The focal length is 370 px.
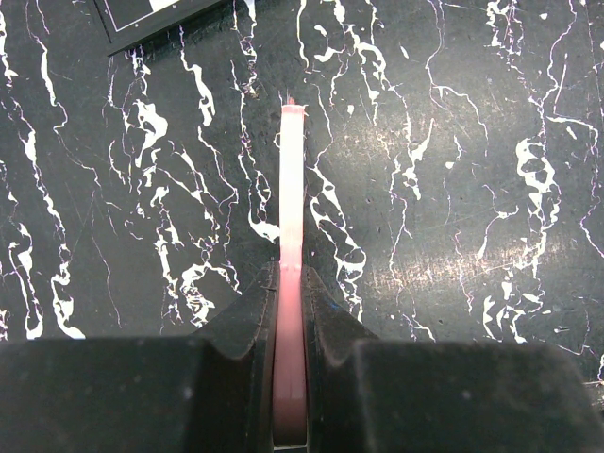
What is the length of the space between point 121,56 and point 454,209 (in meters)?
0.315

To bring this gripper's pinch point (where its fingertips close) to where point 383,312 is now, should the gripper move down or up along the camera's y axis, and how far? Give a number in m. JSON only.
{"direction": "down", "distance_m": 0.052}

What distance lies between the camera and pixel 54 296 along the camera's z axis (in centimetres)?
35.9

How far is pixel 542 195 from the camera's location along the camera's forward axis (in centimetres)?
28.5

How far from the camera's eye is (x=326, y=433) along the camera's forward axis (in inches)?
2.71

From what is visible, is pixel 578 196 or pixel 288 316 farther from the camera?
pixel 578 196

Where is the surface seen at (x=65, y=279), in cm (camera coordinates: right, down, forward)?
(-22.2, 4.9, 35.5)

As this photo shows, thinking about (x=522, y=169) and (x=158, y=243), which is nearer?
(x=522, y=169)

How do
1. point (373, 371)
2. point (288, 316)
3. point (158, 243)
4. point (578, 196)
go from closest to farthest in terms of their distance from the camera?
1. point (373, 371)
2. point (288, 316)
3. point (578, 196)
4. point (158, 243)

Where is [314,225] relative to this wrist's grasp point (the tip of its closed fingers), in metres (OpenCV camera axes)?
(0.019, -0.022, 0.165)

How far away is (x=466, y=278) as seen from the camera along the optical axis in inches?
11.82

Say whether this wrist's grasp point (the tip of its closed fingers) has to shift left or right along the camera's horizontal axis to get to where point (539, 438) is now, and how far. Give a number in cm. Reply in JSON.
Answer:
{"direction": "right", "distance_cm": 2.1}

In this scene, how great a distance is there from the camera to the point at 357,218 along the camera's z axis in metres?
0.308

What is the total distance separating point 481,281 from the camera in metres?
0.299

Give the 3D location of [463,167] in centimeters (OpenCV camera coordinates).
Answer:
(13.4, -4.9, 29.2)

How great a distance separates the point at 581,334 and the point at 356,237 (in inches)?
7.67

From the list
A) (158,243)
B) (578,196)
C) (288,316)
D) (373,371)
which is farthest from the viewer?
(158,243)

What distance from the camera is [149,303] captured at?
0.344 m

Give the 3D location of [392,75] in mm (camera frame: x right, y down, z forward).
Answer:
(77, -123, 293)

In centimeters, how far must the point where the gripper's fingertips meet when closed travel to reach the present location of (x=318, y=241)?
16.7

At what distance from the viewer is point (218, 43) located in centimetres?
31.0

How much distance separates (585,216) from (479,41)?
157 millimetres

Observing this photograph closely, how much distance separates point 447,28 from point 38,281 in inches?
16.99

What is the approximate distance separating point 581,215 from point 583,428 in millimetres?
323

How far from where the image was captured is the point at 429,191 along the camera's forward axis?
298 millimetres

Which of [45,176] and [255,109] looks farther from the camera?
[45,176]

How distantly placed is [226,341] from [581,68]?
1.094 ft
